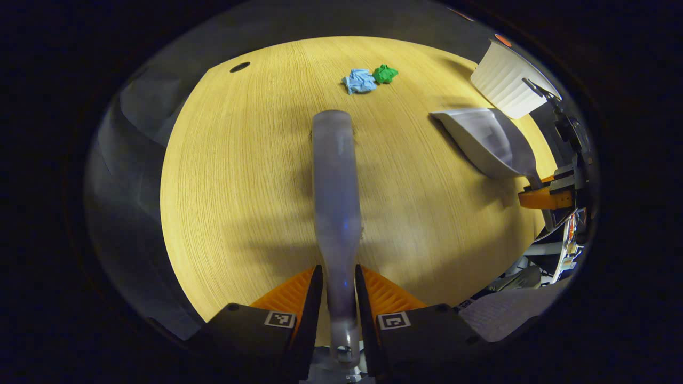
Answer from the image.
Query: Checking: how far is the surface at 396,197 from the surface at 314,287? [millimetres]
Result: 139
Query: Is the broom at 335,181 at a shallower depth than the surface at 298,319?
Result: no
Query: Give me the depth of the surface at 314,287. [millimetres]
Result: 102
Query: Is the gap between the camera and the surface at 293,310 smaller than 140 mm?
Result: yes
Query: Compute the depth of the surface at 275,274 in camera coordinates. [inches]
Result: 6.4
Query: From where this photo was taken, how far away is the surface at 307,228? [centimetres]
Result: 17.5
